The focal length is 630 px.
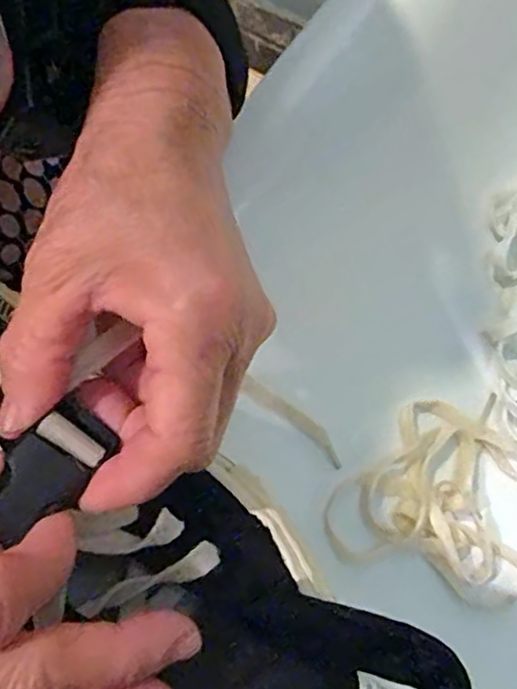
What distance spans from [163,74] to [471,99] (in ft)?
0.851

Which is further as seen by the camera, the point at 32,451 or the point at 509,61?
the point at 509,61

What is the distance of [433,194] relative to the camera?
36.9cm

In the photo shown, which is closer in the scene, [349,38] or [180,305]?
[180,305]

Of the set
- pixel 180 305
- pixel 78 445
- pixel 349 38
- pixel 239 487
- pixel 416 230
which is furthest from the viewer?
pixel 416 230

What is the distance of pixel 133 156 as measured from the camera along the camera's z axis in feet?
0.596

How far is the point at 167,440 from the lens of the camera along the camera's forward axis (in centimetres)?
16.7

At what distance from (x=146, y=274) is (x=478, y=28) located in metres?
0.314

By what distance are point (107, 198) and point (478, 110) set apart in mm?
289

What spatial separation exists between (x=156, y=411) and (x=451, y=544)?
231mm

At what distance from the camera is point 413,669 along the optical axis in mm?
208

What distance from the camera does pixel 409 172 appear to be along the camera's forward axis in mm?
367

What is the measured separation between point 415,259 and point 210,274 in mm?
246

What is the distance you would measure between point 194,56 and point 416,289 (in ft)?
0.752

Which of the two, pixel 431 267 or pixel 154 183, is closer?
pixel 154 183

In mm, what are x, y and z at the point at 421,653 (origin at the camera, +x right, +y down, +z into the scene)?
(55, 105, 210)

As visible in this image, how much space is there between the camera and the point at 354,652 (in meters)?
0.206

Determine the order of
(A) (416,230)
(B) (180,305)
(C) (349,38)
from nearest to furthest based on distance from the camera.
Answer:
(B) (180,305)
(C) (349,38)
(A) (416,230)

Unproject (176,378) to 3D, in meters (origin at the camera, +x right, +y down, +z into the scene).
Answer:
(-0.021, 0.009, 0.166)

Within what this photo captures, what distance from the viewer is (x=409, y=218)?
0.377m

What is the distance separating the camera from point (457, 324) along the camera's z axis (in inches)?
15.20

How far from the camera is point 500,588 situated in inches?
13.34

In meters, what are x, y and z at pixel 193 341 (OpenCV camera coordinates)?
(-0.017, -0.001, 0.165)
